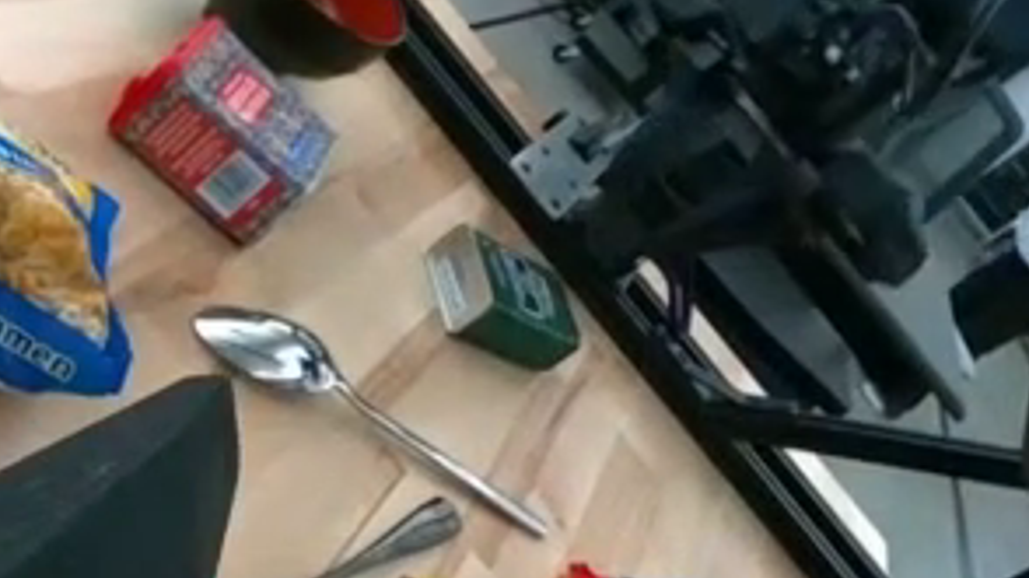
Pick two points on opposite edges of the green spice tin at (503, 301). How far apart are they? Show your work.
Physical span ~ 9.6 cm
Endpoints: (428, 262), (580, 342)
Apparent span = sqrt((580 - 428)**2 + (342 - 262)**2) = 172 px
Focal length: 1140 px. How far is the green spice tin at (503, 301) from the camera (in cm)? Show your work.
Distance from the camera = focal length * physical span / apparent span = 1140 * 9.6 / 172 = 63.6 cm
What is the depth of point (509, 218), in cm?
74.6
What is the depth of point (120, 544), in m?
0.083
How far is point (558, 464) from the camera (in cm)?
60.0
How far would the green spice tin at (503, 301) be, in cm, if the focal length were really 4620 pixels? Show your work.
Distance from the camera = focal length * physical span / apparent span = 4620 * 9.6 / 172 = 257.9 cm
